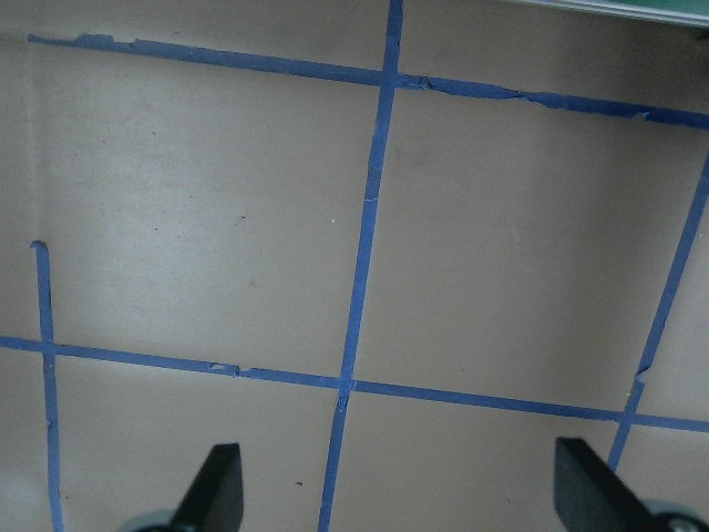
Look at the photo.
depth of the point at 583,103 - 14.1 inches
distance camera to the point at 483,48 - 13.7 inches
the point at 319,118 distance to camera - 14.3 inches
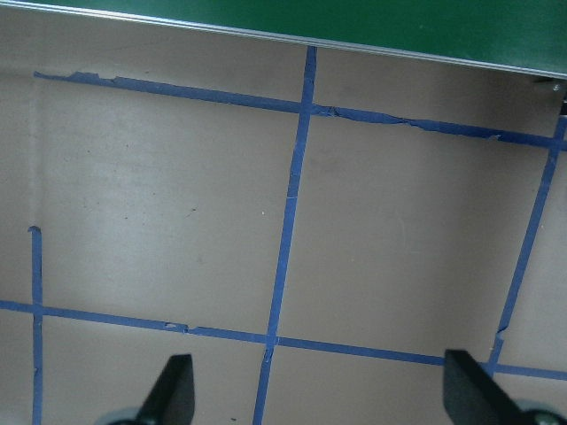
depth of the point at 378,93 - 14.8 inches
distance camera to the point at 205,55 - 14.5 inches
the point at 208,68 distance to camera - 14.6 inches
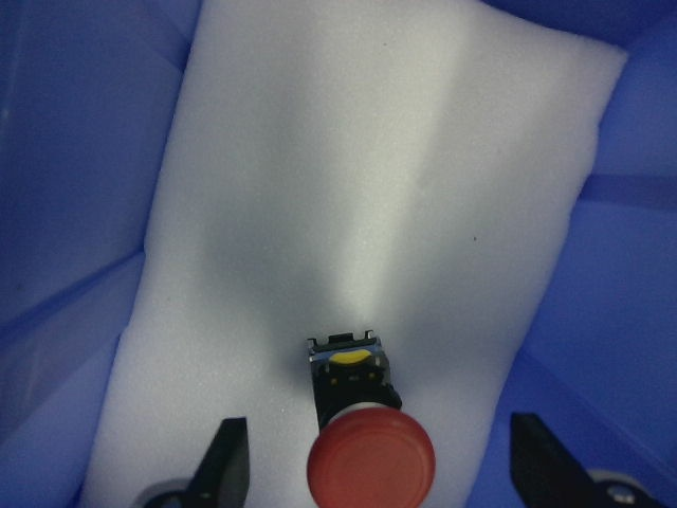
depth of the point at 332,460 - 5.5 inches
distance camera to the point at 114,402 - 8.1 inches
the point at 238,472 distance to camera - 5.3 inches
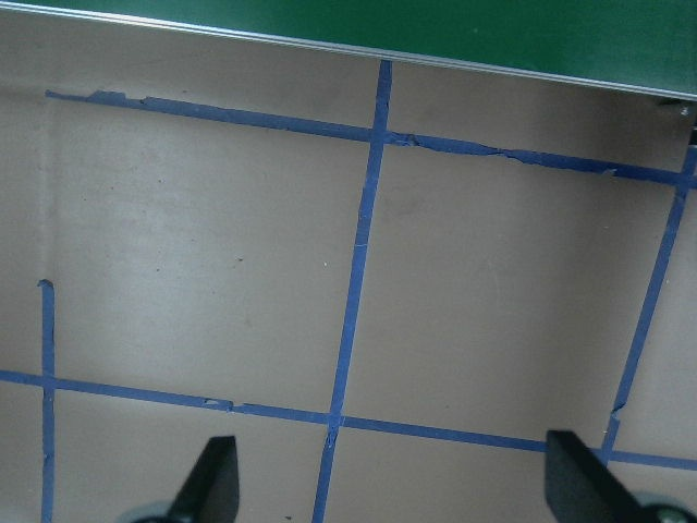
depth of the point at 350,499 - 17.8 inches
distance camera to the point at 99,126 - 15.0 inches
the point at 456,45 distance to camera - 11.7 inches
